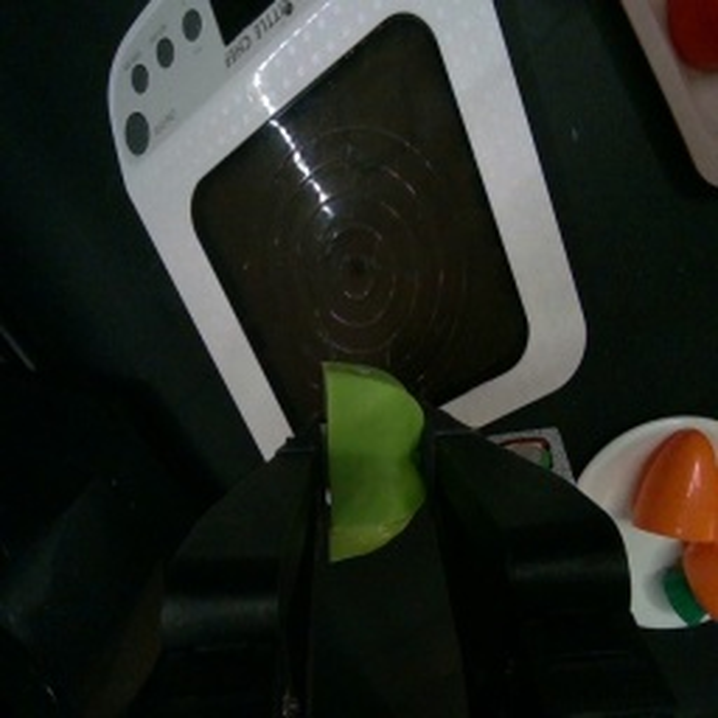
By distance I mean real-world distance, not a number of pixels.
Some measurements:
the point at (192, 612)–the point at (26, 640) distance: 19.3 cm
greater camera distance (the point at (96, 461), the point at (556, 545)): The point at (96, 461)
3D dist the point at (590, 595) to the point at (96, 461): 26.6 cm
